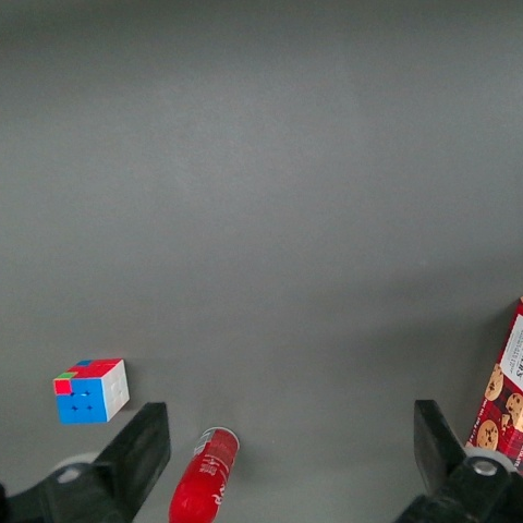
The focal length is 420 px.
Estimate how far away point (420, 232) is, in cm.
49.8
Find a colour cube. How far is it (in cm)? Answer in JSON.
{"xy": [90, 390], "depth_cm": 46.0}
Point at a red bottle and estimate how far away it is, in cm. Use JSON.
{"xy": [203, 488], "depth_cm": 40.9}
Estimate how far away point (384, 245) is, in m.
0.50
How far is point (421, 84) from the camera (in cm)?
47.2
